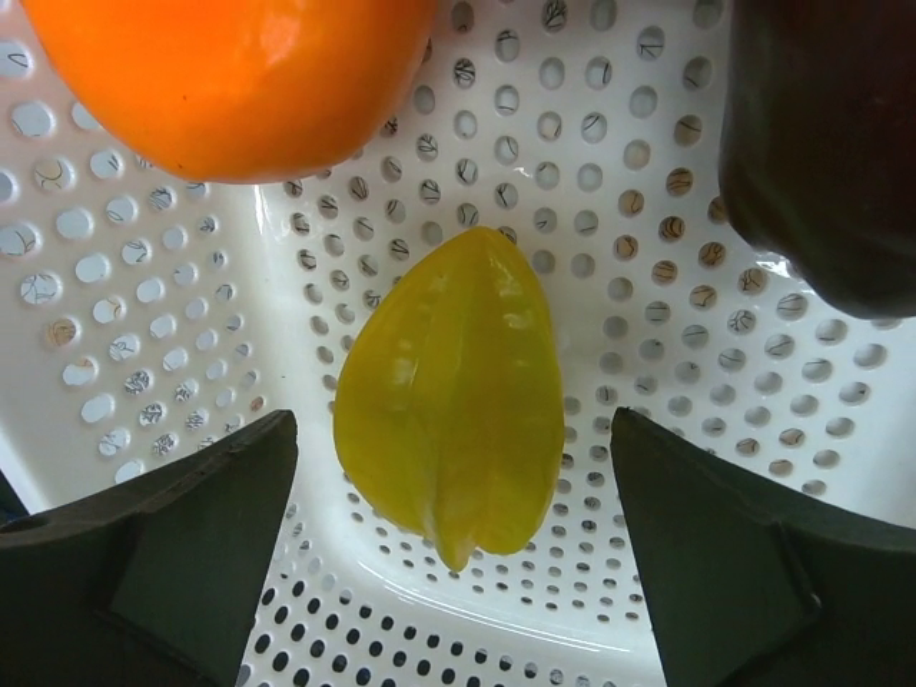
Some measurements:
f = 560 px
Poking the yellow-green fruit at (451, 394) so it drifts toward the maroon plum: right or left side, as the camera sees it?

left

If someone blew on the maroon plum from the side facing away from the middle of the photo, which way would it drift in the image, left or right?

left

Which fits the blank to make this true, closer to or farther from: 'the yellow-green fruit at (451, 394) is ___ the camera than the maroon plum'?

farther from

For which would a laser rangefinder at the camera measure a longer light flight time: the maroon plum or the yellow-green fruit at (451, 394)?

the yellow-green fruit

